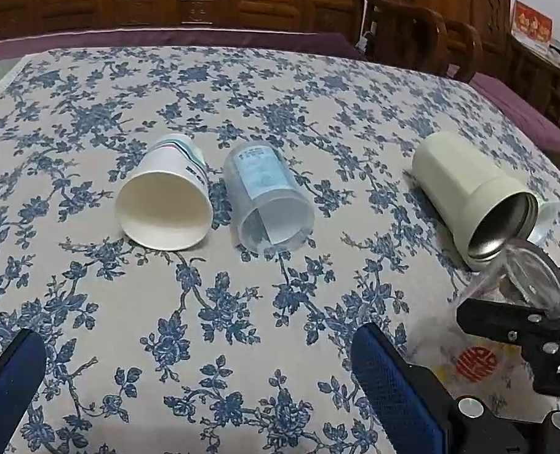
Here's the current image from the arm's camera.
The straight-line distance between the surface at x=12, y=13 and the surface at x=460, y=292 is 151.5 centimetres.
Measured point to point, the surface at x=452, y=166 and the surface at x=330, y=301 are 18.1 centimetres apart.
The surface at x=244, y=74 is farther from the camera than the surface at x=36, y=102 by 14.6 centimetres.
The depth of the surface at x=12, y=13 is 94.4 centimetres.
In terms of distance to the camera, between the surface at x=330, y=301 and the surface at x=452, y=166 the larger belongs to the surface at x=452, y=166.
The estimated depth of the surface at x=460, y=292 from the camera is 30.8 centimetres.
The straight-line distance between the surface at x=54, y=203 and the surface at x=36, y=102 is 23.5 centimetres.
